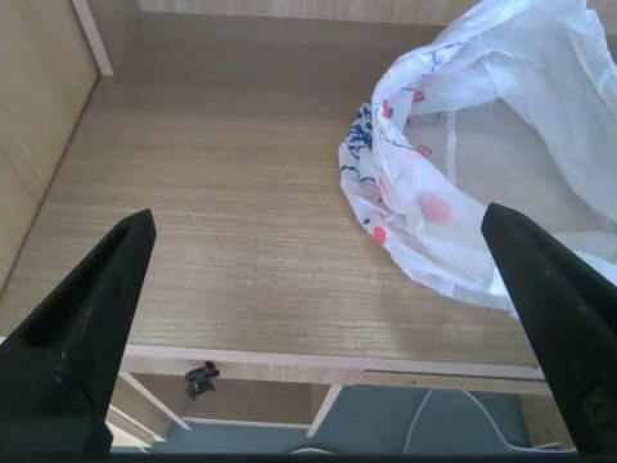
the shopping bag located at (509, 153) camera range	0.445 meters.
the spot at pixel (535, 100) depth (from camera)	0.447 meters.
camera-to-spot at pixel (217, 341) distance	0.314 meters.
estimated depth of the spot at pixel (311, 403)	0.793 meters.
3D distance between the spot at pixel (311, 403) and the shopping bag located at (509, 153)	0.565 meters.
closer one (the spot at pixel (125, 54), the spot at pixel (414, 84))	The spot at pixel (414, 84).
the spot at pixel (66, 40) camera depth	0.395 meters.
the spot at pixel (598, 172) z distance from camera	0.394 meters.
